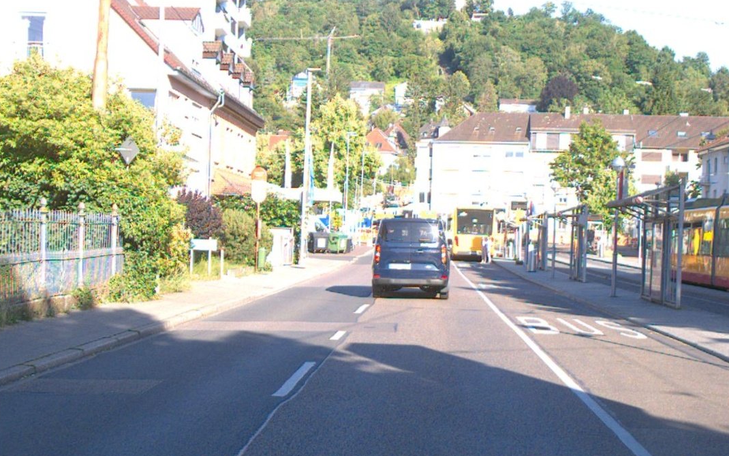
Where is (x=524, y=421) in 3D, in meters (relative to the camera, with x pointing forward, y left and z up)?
(9.55, -1.39, -1.60)

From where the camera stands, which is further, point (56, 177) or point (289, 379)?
point (56, 177)

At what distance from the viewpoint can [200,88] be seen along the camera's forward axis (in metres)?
47.8

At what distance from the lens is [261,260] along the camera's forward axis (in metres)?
39.5

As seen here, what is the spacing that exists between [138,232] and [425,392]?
12.0 meters

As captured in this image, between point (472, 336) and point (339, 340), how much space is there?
2.35 metres

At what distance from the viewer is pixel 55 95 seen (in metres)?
22.1

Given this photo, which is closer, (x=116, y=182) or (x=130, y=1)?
(x=116, y=182)

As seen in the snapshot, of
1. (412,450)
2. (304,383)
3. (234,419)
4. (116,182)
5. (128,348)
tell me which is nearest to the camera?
(412,450)

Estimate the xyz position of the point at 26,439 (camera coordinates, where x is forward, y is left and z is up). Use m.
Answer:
(8.49, 2.62, -1.56)

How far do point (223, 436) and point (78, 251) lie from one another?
14.7m

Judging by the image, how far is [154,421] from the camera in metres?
9.19

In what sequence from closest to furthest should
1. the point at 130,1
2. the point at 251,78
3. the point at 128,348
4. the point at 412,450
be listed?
the point at 412,450, the point at 128,348, the point at 130,1, the point at 251,78

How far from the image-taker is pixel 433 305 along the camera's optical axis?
85.5ft

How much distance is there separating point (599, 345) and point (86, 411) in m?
9.23

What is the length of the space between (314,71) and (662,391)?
40.2 m

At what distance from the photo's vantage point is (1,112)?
71.4 ft

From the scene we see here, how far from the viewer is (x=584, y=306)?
27.7 m

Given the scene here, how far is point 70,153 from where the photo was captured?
21801mm

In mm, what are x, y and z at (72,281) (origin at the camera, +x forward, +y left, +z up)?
(18780, 5002, -878)

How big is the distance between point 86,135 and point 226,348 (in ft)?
26.7

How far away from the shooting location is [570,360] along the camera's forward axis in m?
14.6

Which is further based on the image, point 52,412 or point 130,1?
point 130,1
